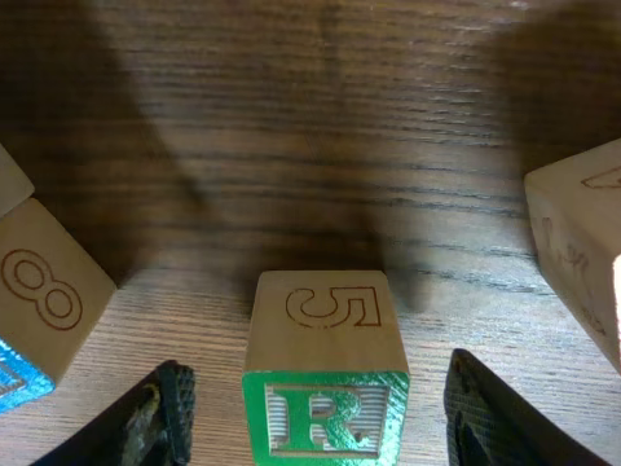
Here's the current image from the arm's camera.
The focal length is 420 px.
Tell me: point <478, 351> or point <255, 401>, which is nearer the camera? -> point <255, 401>
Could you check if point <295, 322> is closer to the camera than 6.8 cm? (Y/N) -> N
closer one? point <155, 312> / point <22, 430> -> point <155, 312>
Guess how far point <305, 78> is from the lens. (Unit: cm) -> 8.2 cm
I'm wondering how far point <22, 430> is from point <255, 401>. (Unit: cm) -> 10.5 cm
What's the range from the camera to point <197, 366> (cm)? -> 11.9 cm
